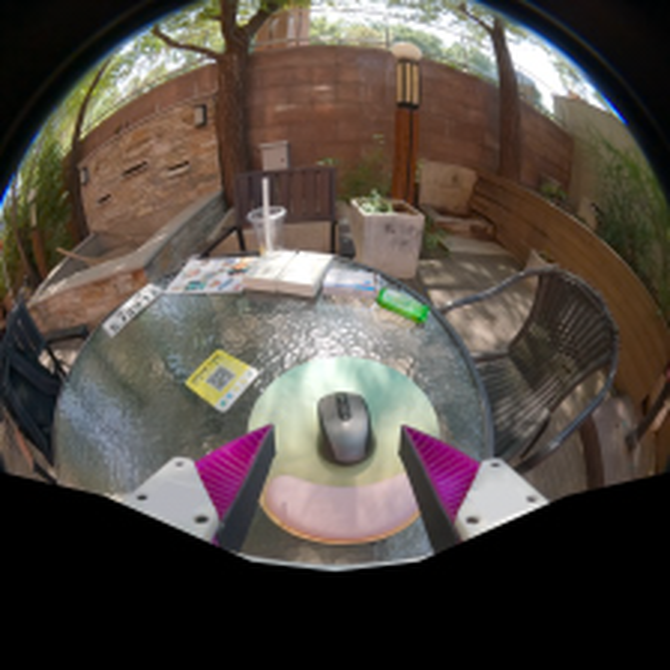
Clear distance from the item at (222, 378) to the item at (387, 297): 23.7 cm
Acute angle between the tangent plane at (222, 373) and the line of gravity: 90°
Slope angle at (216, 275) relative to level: 1°
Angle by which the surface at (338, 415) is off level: 14°
